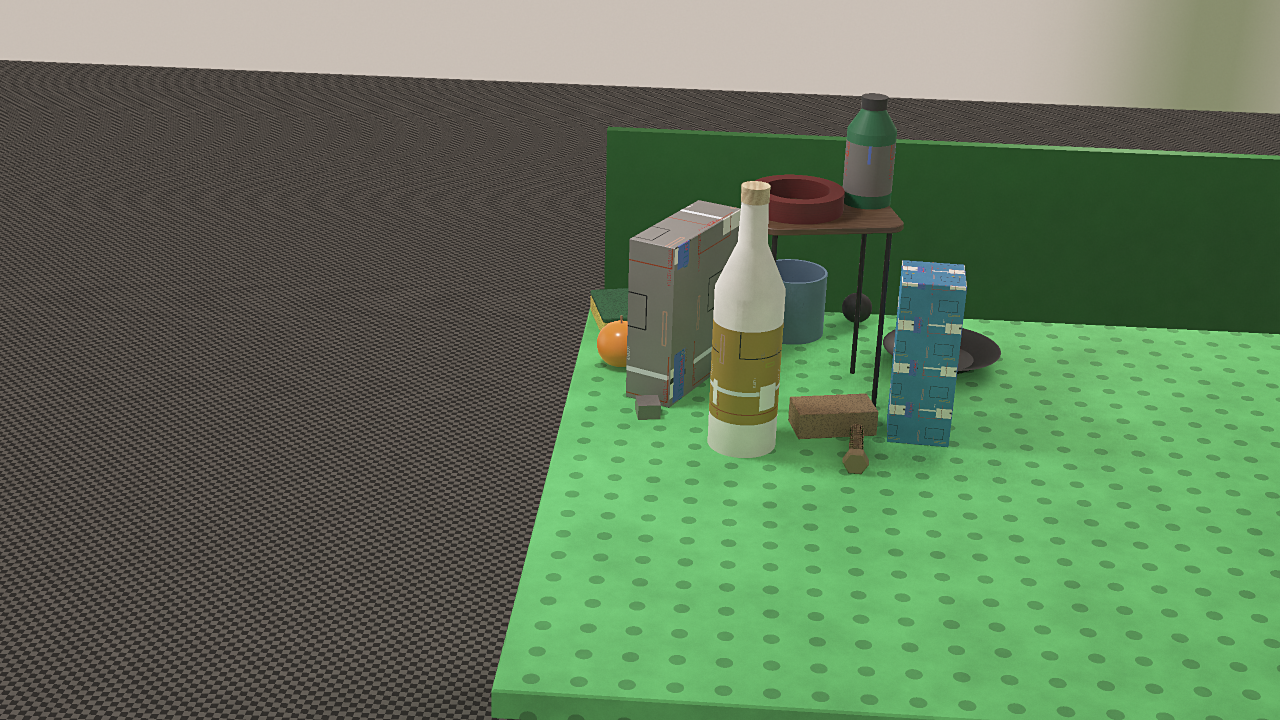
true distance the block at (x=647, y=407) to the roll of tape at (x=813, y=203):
1 ft
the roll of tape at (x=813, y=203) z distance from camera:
6 ft
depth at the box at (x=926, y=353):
6 ft
